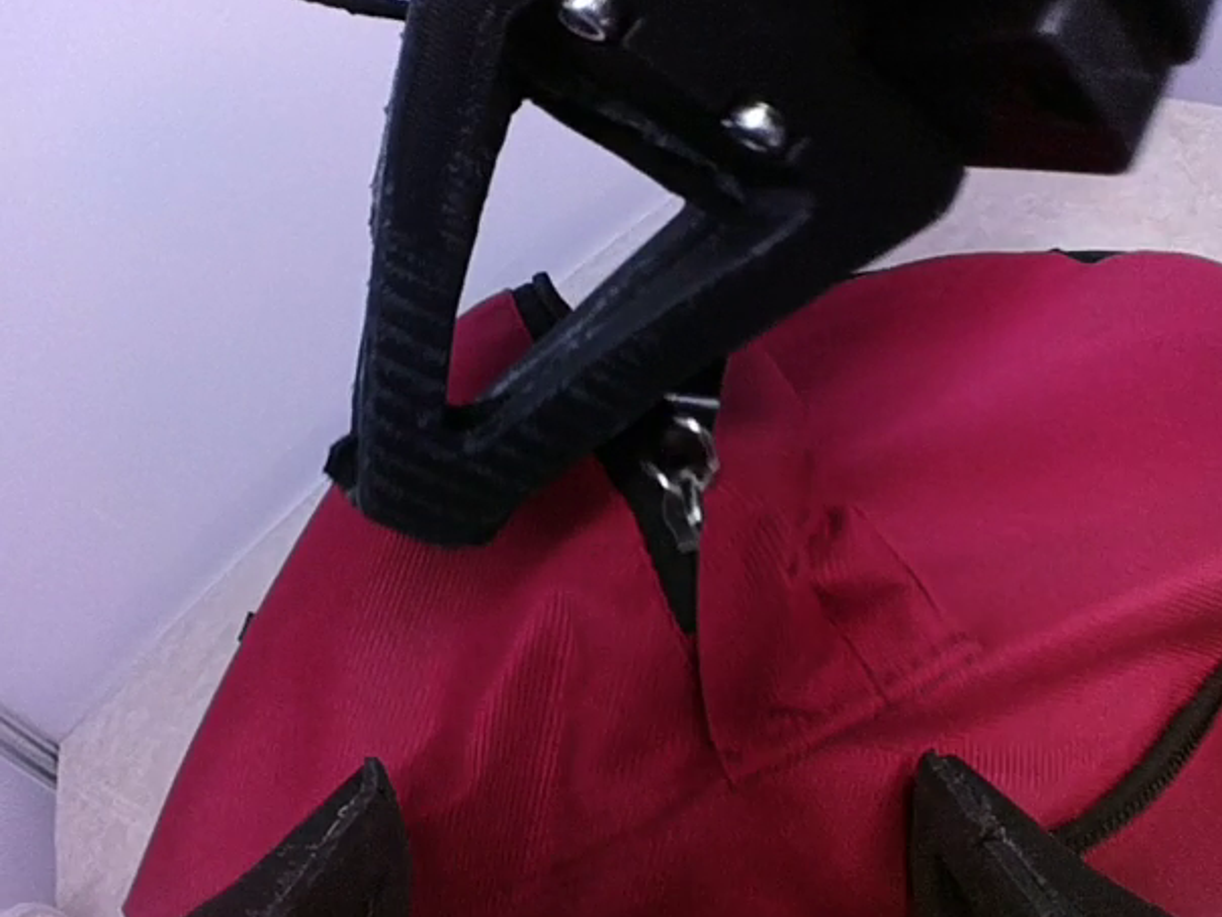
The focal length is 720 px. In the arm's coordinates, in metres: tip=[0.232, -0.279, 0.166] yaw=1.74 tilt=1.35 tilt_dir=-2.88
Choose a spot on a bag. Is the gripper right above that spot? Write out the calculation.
Bag: at (996, 555)
Spot straight below the gripper: (691, 832)
Offset right in the image ≈ 0.062 m
Offset up in the image ≈ 0.041 m
Image right, in the arm's axes = (cos(yaw), sin(yaw)) = (cos(1.74), sin(1.74)) = (-0.168, 0.986)
Image up, in the arm's axes = (-sin(yaw), cos(yaw)) = (-0.986, -0.168)
Move = offset right * image right + offset up * image up = 0.062 * (-0.168, 0.986) + 0.041 * (-0.986, -0.168) = (-0.051, 0.054) m
Target = tip + move = (0.232, -0.279) + (-0.051, 0.054) = (0.181, -0.225) m
Distance to move = sqrt((-0.051)^2 + 0.054^2) = 0.074 m
Lined up (within 0.02 m)? 0.074 >= 0.02, so no
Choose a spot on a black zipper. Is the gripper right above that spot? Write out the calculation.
Black zipper: at (1188, 727)
Spot straight below the gripper: (691, 832)
Offset right in the image ≈ 0.086 m
Offset up in the image ≈ -0.001 m
Image right, in the arm's axes = (cos(yaw), sin(yaw)) = (cos(1.74), sin(1.74)) = (-0.168, 0.986)
Image up, in the arm's axes = (-sin(yaw), cos(yaw)) = (-0.986, -0.168)
Move = offset right * image right + offset up * image up = 0.086 * (-0.168, 0.986) + (-0.001) * (-0.986, -0.168) = (-0.013, 0.085) m
Target = tip + move = (0.232, -0.279) + (-0.013, 0.085) = (0.219, -0.194) m
Distance to move = sqrt((-0.013)^2 + 0.085^2) = 0.086 m
Lined up (within 0.02 m)? 0.086 >= 0.02, so no
